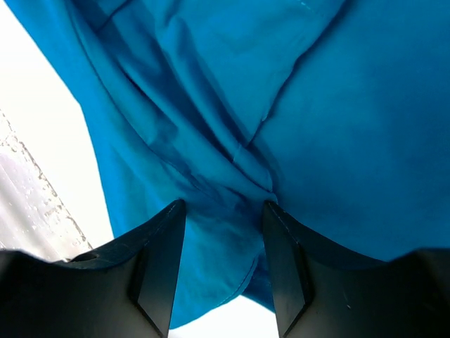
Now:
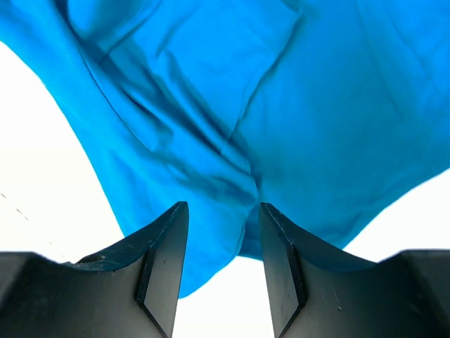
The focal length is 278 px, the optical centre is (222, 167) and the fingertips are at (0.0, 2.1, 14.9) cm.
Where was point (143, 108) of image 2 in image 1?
[140, 89]
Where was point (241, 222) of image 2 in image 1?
[253, 252]
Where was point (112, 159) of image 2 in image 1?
[111, 150]
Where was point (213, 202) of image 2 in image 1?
[220, 219]
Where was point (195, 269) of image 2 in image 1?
[187, 299]
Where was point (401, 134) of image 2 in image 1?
out of view
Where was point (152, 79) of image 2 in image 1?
[162, 54]
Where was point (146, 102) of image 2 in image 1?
[143, 82]
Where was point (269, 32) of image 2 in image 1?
out of view
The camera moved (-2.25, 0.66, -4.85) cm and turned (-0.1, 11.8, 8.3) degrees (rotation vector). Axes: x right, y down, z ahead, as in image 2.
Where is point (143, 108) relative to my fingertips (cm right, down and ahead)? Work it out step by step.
Match in image 1: (140, 89)
Lens distortion: small
With the camera's turn undone = (140, 89) rotated by (0.1, -11.8, -8.3) degrees = (61, 99)
Parallax in x = 61 - 143 = -82 px
Pixels from centre = 61 - 222 = -161 px
Depth = (focal length * move right - pixels from centre * move ahead) / parallax = (278 * (-2.25) - (-161) * (-4.85)) / (-82) = (-625.5 - 780.85) / (-82) = -1406.35 / (-82) = 17.2 cm
Right of the camera = (x - centre x) * depth / focal length = (143 - 222) * 17.2 / 278 = -4.9 cm
Down from the camera = (y - centre y) * depth / focal length = (108 - 167) * 17.2 / 278 = -3.7 cm
From the fingertips = (right, down, depth) - fingertips = (-4.9, -3.7, 17.2) - (0.0, 2.1, 14.9) = (-4.9, -5.8, 2.3) cm
Between the fingers? no
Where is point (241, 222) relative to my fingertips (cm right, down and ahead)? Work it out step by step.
Match in image 1: (253, 252)
Lens distortion: small
With the camera's turn undone = (253, 252) rotated by (0.1, -11.8, -8.3) degrees = (208, 250)
Parallax in x = 208 - 241 = -33 px
Pixels from centre = 208 - 222 = -14 px
Depth = (focal length * move right - pixels from centre * move ahead) / parallax = (278 * (-2.25) - (-14) * (-4.85)) / (-33) = (-625.5 - 67.9) / (-33) = -693.4 / (-33) = 21.0 cm
Right of the camera = (x - centre x) * depth / focal length = (241 - 222) * 21.0 / 278 = 1.4 cm
Down from the camera = (y - centre y) * depth / focal length = (222 - 167) * 21.0 / 278 = 4.2 cm
From the fingertips = (right, down, depth) - fingertips = (1.4, 4.2, 21.0) - (0.0, 2.1, 14.9) = (1.4, 2.1, 6.1) cm
Between the fingers? no
